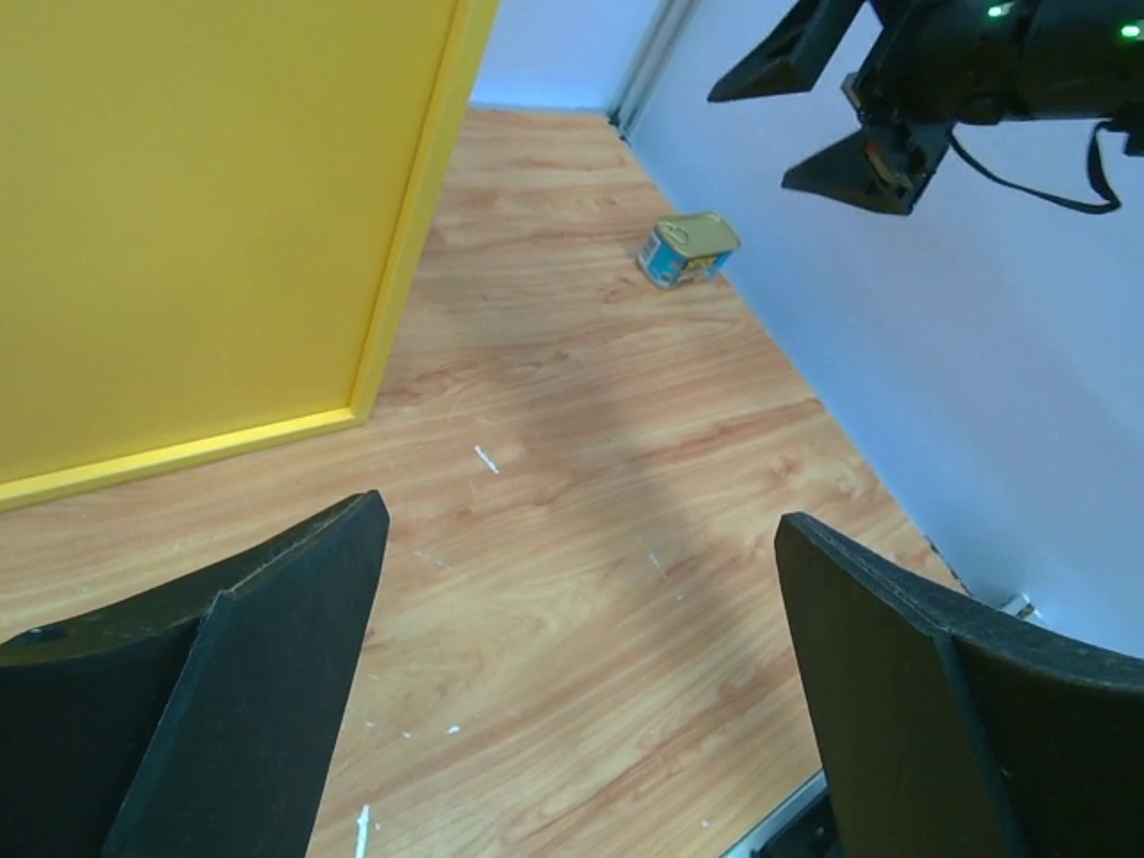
* **longest side of the tin at pixel [689, 249] (mm):** 108
* **gripper opening for the tin at pixel [689, 249] (mm):** 68
